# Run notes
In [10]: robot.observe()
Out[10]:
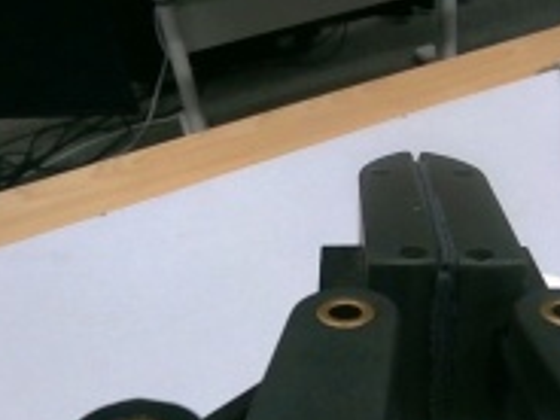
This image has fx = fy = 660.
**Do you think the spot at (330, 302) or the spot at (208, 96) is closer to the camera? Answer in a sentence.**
Looking at the spot at (330, 302) and the spot at (208, 96), what sits nearer the lens is the spot at (330, 302).

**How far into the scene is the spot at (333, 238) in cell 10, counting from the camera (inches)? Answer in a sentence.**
Seen from the camera, the spot at (333, 238) in cell 10 lies at a depth of 13.9 inches.

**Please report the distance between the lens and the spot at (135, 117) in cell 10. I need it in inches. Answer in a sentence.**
Relative to the camera, the spot at (135, 117) in cell 10 sits at a depth of 82.5 inches.

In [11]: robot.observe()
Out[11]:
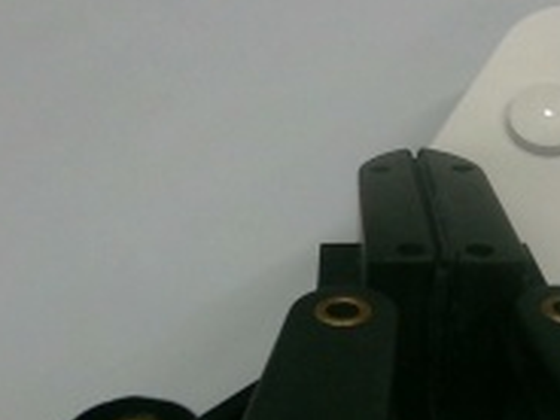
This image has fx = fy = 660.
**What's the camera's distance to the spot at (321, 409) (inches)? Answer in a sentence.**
The range from the camera to the spot at (321, 409) is 2.4 inches.

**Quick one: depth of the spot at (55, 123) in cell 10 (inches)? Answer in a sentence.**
The depth at the spot at (55, 123) in cell 10 is 87.4 inches.

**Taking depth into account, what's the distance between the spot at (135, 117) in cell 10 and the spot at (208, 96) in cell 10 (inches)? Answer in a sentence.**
The spot at (208, 96) in cell 10 lies at a distance from the spot at (135, 117) in cell 10 of about 10.0 inches.

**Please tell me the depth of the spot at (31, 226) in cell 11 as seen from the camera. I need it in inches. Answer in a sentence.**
The spot at (31, 226) in cell 11 has a depth from the camera of 6.9 inches.

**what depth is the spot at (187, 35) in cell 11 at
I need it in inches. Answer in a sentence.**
The depth at the spot at (187, 35) in cell 11 is 7.8 inches.

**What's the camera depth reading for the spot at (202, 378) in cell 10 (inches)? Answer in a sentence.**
Measured from the camera, the spot at (202, 378) in cell 10 is 11.4 inches away.

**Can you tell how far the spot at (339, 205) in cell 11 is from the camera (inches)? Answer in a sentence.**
The camera is separated from the spot at (339, 205) in cell 11 by 6.2 inches.

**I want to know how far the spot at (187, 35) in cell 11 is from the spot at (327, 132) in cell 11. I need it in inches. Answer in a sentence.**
Going straight from the spot at (187, 35) in cell 11 to the spot at (327, 132) in cell 11 covers 2.3 inches.

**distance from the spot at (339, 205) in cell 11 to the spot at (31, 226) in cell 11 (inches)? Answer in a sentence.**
The distance separating the spot at (339, 205) in cell 11 and the spot at (31, 226) in cell 11 is roughly 3.1 inches.

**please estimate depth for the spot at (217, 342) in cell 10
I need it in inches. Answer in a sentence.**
The depth of the spot at (217, 342) in cell 10 is 12.1 inches.

